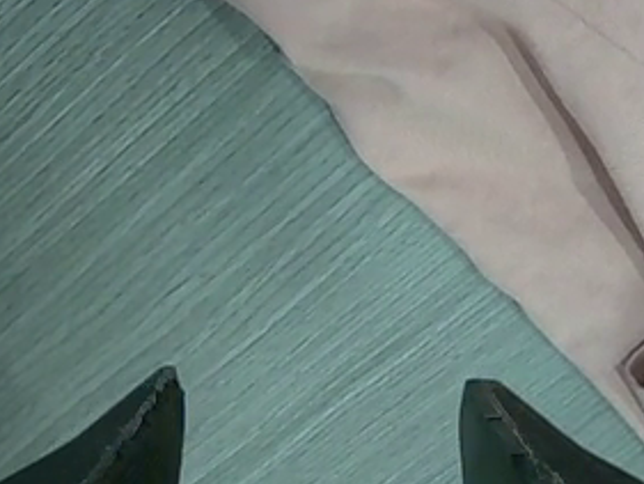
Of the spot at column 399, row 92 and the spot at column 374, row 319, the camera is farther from the spot at column 374, row 319.
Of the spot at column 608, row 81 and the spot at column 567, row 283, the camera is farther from the spot at column 567, row 283.
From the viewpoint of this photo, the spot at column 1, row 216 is 26.1 centimetres away.
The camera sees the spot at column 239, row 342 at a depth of 27.8 centimetres.
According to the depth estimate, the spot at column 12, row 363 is 27.6 centimetres from the camera.
